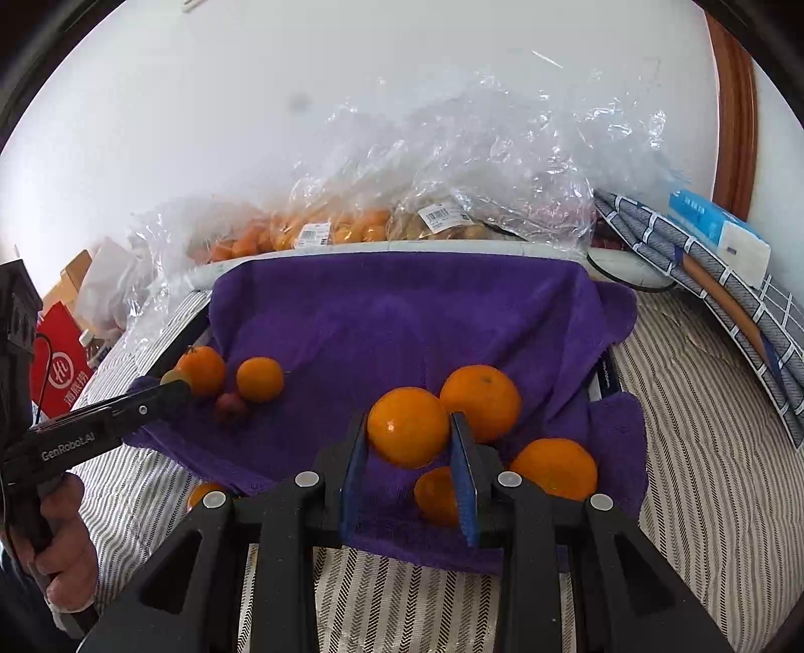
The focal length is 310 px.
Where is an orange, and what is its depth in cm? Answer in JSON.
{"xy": [408, 426], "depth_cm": 10.3}
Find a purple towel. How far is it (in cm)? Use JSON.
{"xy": [402, 312], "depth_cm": 23.9}
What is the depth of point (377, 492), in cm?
14.1
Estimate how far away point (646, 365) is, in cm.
17.4
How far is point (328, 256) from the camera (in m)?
0.276
